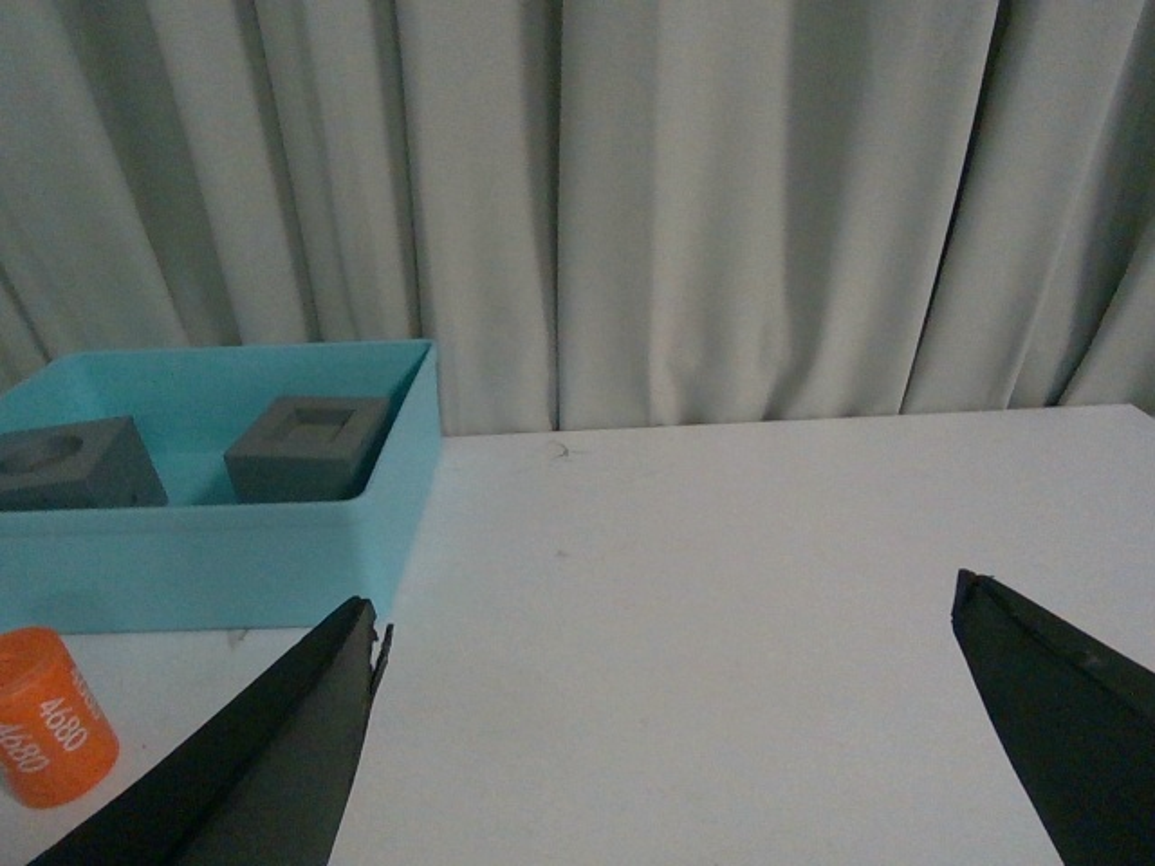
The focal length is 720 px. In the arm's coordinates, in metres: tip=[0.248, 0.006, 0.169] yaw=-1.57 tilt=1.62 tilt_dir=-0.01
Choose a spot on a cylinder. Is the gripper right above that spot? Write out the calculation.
Cylinder: pixel (49, 717)
Where the gripper would land: below the image
Error right in the image ≈ -0.268 m
Error up in the image ≈ 0.162 m
Image right, in the arm's axes = (cos(yaw), sin(yaw)) = (cos(-1.57), sin(-1.57)) = (0.001, -1.000)
Image up, in the arm's axes = (-sin(yaw), cos(yaw)) = (1.000, 0.001)
Move = error right × image right + error up × image up = -0.268 × (0.001, -1.000) + 0.162 × (1.000, 0.001) = (0.162, 0.268) m
New position = tip + move = (0.248, 0.006) + (0.162, 0.268) = (0.410, 0.274) m
Length of the move = √(0.162² + 0.268²) = 0.313 m
Lined up (within 0.02 m)? 0.313 ≥ 0.02, so no
